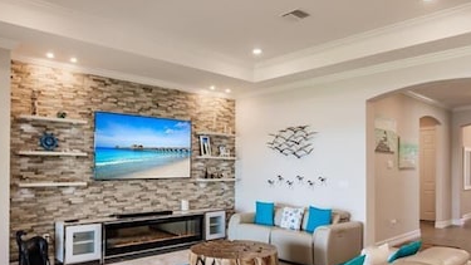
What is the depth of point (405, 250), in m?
2.986
